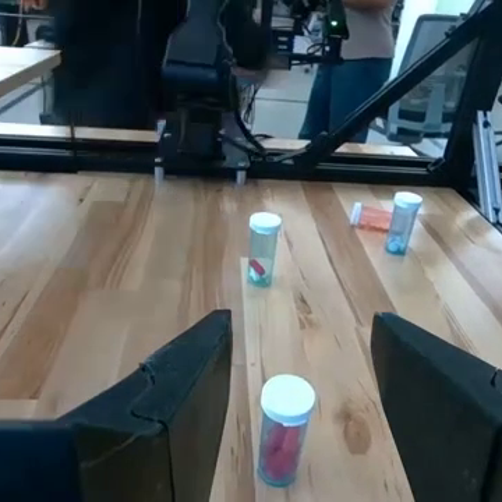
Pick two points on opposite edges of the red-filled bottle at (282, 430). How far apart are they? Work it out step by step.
Real size ≈ 2.2 cm
Edge pixels: (261, 430), (306, 431)
Size in pixels = √((306 − 261)² + (431 − 430)²) = 45 px
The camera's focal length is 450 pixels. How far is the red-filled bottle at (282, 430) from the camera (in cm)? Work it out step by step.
Depth = focal length × real size / size in pixels = 450 × 2.2 / 45 = 22.0 cm
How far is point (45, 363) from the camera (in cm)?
30.4
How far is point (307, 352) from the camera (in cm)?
33.8
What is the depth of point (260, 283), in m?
0.402
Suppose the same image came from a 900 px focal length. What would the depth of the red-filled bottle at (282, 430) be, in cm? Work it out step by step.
Depth = focal length × real size / size in pixels = 900 × 2.2 / 45 = 44.0 cm
